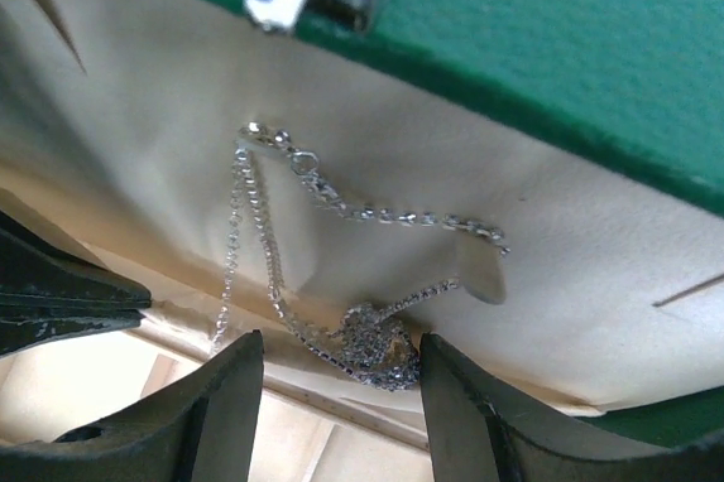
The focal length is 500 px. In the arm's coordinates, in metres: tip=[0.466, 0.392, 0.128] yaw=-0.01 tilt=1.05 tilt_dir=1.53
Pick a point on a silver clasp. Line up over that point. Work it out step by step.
Silver clasp: at (313, 0)
Where the gripper would land: (333, 337)
Offset right in the image ≈ -0.007 m
Offset up in the image ≈ 0.029 m
Image right, in the arm's axes = (cos(yaw), sin(yaw)) = (cos(-0.01), sin(-0.01)) = (1.000, -0.010)
Image up, in the arm's axes = (-sin(yaw), cos(yaw)) = (0.010, 1.000)
Move = offset right × image right + offset up × image up = -0.007 × (1.000, -0.010) + 0.029 × (0.010, 1.000) = (-0.007, 0.029) m
Goal = tip + move = (0.466, 0.392) + (-0.007, 0.029) = (0.459, 0.421) m
Length of the move = √((-0.007)² + 0.029²) = 0.030 m
Lined up to begin with (within 0.02 m)? 0.030 ≥ 0.02, so no
